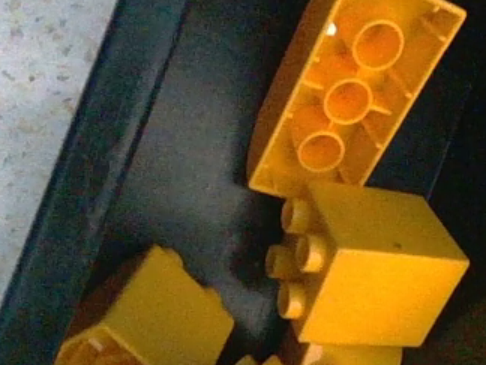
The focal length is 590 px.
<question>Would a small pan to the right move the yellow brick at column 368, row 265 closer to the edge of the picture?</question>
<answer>no</answer>
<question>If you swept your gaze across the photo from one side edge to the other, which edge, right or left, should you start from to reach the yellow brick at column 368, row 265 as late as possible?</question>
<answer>left</answer>
